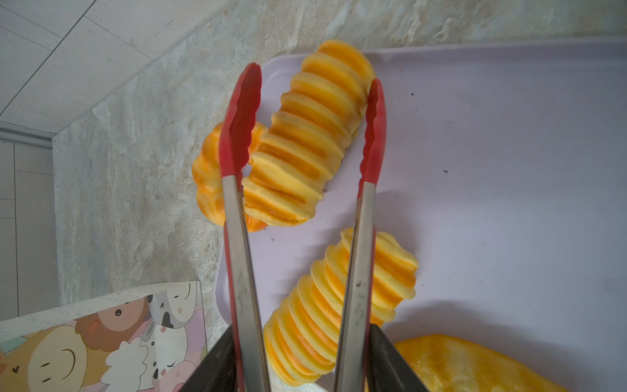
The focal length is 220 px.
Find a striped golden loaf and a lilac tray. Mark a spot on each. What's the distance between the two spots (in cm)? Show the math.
Striped golden loaf: pixel (299, 154), depth: about 15.3 cm
Lilac tray: pixel (501, 189), depth: about 14.9 cm
Difference in the image plane: about 14.0 cm
Depth difference = 15.3 - 14.9 = 0.4 cm
Distance = sqrt(difference in the image plane^2 + depth difference^2) = sqrt(14.0^2 + 0.4^2) = 14.0 cm
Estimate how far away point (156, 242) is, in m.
0.324
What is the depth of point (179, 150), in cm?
30.2
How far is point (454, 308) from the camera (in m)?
0.160
